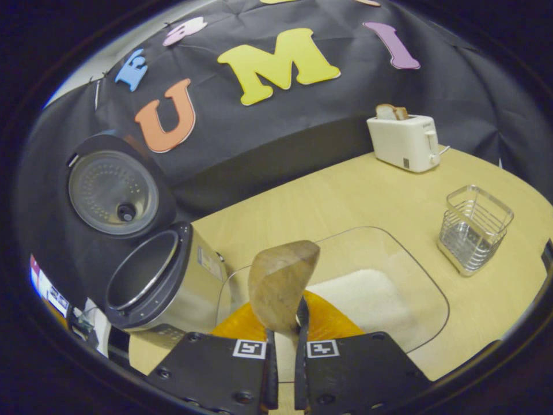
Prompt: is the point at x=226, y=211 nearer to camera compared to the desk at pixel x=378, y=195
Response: no

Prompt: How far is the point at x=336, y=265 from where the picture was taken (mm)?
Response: 296

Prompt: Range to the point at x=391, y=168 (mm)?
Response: 518

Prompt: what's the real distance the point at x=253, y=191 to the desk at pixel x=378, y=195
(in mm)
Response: 481

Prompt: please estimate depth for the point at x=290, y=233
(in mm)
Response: 427

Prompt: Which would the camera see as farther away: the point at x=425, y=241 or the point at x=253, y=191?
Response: point at x=253, y=191

